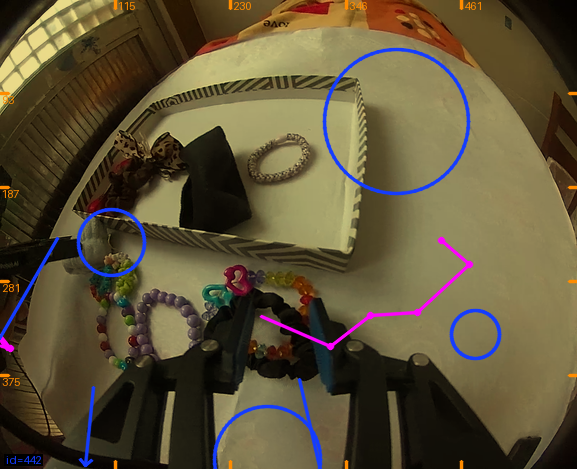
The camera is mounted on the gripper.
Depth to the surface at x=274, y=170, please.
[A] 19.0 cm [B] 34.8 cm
[A] 19.0 cm
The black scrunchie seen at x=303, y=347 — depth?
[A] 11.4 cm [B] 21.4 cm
[A] 11.4 cm
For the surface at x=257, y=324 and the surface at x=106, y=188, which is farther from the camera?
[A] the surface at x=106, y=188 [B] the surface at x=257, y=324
[A] the surface at x=106, y=188
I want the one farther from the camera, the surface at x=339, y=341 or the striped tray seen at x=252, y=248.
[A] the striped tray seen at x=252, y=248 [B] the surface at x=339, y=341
[A] the striped tray seen at x=252, y=248
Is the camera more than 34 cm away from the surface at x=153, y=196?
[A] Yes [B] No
[B] No
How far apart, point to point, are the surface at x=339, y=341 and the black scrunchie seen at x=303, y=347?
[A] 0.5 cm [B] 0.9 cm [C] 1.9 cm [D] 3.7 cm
[D] 3.7 cm
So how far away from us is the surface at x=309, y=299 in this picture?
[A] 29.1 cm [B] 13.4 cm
[B] 13.4 cm
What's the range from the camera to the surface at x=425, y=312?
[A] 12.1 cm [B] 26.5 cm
[A] 12.1 cm
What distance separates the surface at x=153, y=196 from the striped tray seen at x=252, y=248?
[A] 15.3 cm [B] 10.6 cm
[A] 15.3 cm
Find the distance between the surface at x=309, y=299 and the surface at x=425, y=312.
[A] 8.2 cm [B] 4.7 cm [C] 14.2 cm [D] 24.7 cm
[A] 8.2 cm
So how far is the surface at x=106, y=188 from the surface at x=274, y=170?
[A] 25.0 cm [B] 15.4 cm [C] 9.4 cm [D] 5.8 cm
[A] 25.0 cm
